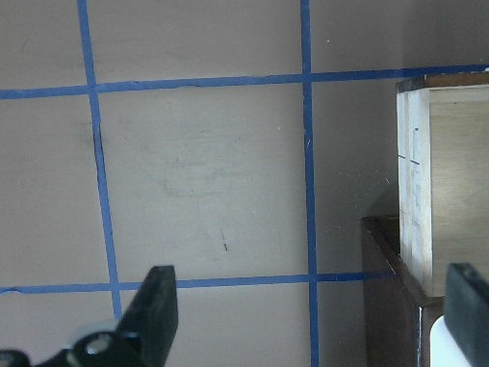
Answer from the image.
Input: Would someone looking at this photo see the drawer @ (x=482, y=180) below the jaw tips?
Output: No.
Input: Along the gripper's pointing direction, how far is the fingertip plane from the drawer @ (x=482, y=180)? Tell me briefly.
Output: Still 9.2 inches.
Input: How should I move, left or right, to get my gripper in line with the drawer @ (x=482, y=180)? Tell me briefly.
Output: Right, I think.
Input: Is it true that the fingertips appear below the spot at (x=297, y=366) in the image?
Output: No.
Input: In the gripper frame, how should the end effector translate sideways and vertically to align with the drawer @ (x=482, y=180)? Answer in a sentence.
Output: Move 6.3 inches to the right and 1.1 inches down.
